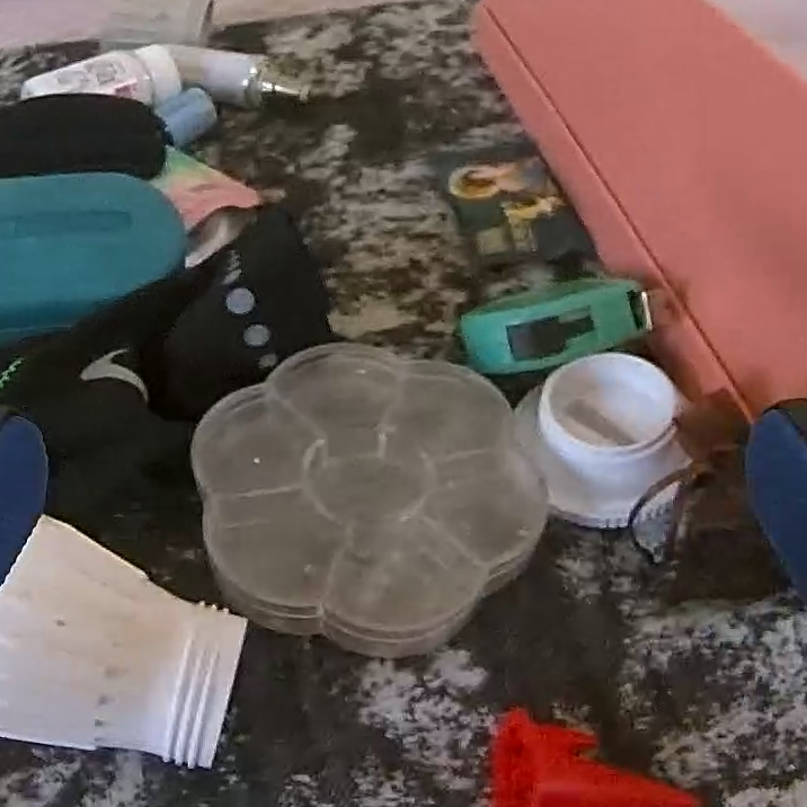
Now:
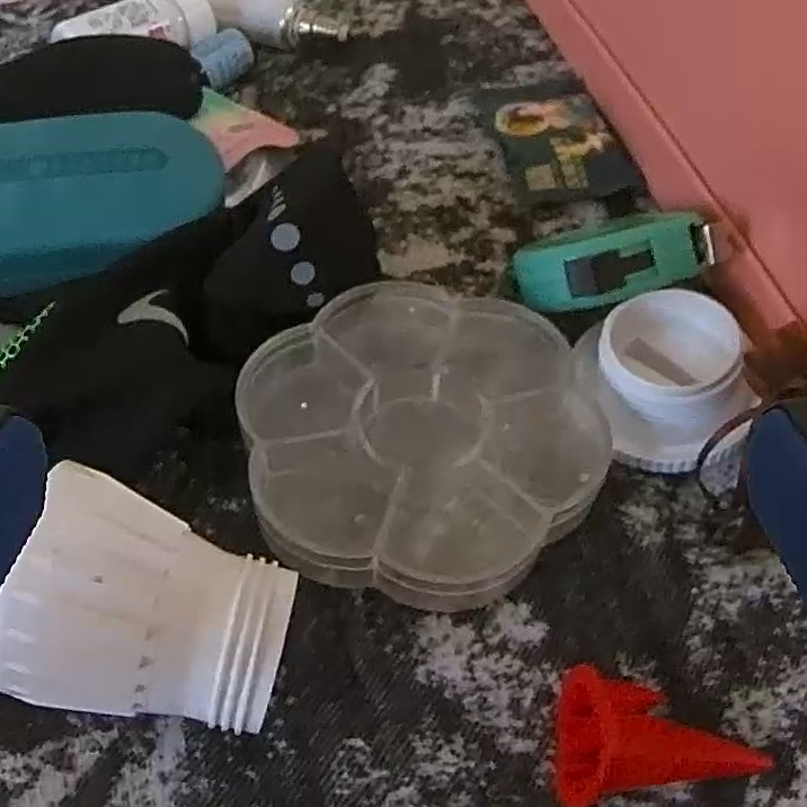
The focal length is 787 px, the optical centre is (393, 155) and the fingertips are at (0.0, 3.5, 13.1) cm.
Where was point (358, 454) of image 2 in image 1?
[308, 508]
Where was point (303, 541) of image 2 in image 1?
[253, 590]
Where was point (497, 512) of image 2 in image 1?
[439, 564]
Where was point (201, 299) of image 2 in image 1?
[161, 357]
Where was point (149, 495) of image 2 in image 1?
[109, 545]
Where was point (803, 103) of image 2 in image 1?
[739, 182]
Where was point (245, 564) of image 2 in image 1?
[197, 610]
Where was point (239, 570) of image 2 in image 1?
[192, 616]
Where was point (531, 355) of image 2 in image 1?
[474, 415]
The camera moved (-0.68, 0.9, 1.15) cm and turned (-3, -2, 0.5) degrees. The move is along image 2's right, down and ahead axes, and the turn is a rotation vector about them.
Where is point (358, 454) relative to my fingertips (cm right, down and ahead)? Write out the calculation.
Same point in image 1: (308, 508)
Lens distortion: too large to triangulate
Depth by eye ≈ 19.7 cm
Right of the camera ≈ -0.9 cm
Down from the camera ≈ 7.9 cm
From the fingertips = (right, down, depth) − fingertips = (-0.9, 7.9, 19.7) − (0.0, 3.5, 13.1) = (-0.9, 4.4, 6.6) cm
Between the fingers? no
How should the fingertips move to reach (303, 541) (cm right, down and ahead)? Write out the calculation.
Same point in image 1: (253, 590)
Lens distortion: too large to triangulate
Depth by eye ≈ 17.9 cm
Right of the camera ≈ -2.2 cm
Down from the camera ≈ 9.6 cm
From the fingertips = (right, down, depth) − fingertips = (-2.2, 9.6, 17.9) − (0.0, 3.5, 13.1) = (-2.2, 6.1, 4.8) cm
Between the fingers? no
